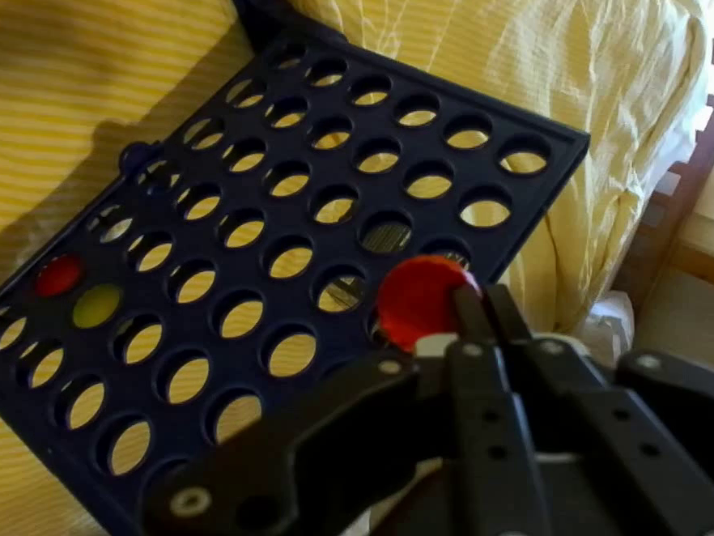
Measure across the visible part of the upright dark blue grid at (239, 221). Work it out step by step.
Actual span ≈ 25.8 cm
Opposite edges: (11, 428), (410, 67)
Apparent span = sqrt((410 - 11)^2 + (428 - 67)^2) = 538 px
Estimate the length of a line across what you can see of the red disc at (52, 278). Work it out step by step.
Actual span ≈ 2.5 cm
Opposite edges: (35, 286), (81, 266)
Apparent span = sqrt((81 - 35)^2 + (286 - 266)^2) = 50 px
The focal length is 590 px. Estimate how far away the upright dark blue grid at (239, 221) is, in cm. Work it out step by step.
Distance from the camera = focal length * actual span / apparent span = 590 * 25.8 / 538 = 28.3 cm
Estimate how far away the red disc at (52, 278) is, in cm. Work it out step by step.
Distance from the camera = focal length * actual span / apparent span = 590 * 2.5 / 50 = 29.5 cm
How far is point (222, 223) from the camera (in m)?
0.294
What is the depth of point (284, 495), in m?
0.088
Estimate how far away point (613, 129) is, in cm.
108.6
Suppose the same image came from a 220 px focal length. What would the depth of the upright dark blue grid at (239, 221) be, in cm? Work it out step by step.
Distance from the camera = focal length * actual span / apparent span = 220 * 25.8 / 538 = 10.6 cm
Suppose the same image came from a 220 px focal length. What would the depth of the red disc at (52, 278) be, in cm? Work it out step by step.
Distance from the camera = focal length * actual span / apparent span = 220 * 2.5 / 50 = 11.0 cm
